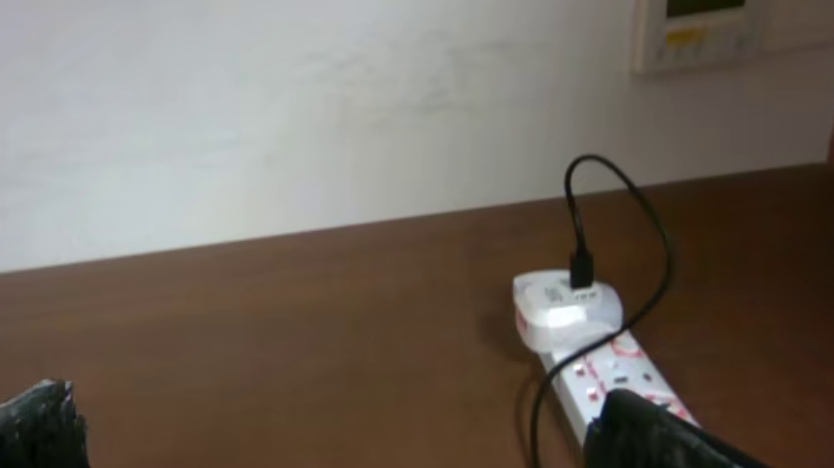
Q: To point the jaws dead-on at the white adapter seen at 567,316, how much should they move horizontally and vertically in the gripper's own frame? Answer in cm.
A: Right: 15 cm; down: 15 cm.
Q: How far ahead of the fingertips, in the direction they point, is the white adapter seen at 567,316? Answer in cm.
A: 24 cm.
